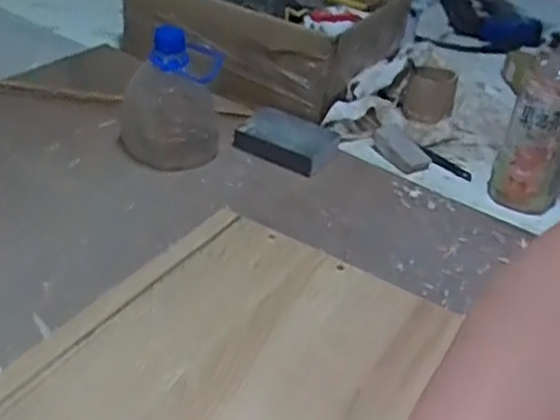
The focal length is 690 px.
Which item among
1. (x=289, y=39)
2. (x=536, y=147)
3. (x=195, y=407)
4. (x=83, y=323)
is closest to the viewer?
(x=195, y=407)

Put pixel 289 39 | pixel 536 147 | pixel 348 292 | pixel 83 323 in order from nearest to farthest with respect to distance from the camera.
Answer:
pixel 83 323 < pixel 348 292 < pixel 536 147 < pixel 289 39

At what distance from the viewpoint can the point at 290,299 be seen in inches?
20.20

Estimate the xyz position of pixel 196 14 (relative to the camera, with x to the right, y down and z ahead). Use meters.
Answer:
(-0.103, -0.241, 0.855)

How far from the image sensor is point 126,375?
432 millimetres

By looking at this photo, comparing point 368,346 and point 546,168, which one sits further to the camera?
point 546,168

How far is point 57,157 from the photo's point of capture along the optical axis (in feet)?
2.396

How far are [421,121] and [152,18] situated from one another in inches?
14.74

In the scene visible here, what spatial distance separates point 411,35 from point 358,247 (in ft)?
1.865

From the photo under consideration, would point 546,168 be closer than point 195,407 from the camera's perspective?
No

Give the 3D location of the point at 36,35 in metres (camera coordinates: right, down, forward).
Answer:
(-0.362, -0.259, 1.020)

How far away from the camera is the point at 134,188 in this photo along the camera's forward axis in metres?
0.686

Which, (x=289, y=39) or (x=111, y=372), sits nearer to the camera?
(x=111, y=372)

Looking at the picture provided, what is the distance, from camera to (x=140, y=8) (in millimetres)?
911

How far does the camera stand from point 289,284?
0.525 metres

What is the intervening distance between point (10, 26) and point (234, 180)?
579 millimetres

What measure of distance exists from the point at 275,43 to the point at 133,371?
1.608 ft

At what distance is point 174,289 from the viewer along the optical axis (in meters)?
0.507

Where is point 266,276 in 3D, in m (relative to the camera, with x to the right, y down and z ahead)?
(-0.011, 0.051, 0.529)

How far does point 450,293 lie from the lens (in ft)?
2.049

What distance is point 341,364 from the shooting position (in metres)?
0.468

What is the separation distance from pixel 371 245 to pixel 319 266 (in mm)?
133

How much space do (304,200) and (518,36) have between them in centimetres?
64.0
